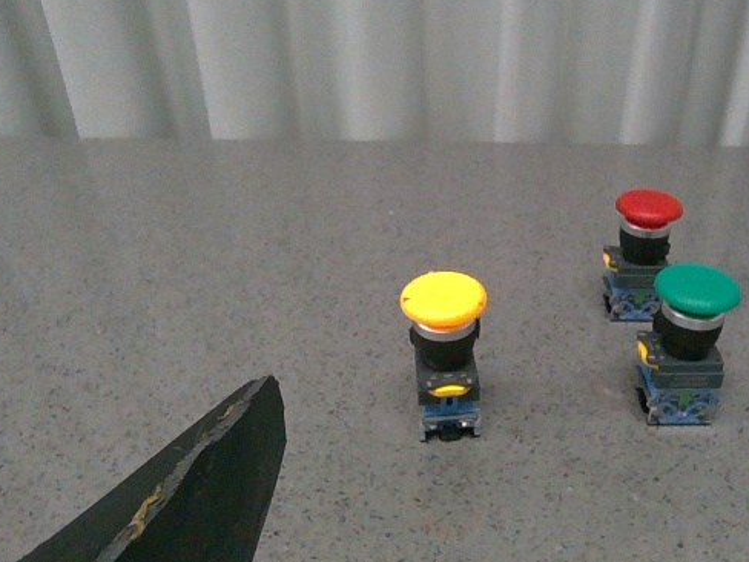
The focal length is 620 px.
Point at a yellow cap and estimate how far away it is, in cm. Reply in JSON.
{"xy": [442, 300], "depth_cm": 27.0}
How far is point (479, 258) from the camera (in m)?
0.451
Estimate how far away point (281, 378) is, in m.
0.334
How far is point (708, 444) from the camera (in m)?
0.293
